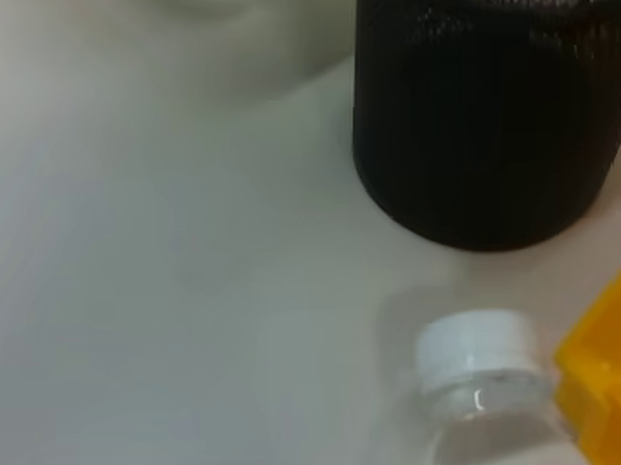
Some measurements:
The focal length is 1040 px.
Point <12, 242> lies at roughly 0.316 m from the camera.
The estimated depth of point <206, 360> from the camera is 0.294 m.
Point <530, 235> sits 0.307 m from the camera.
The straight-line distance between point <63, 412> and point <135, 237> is 0.058 m.
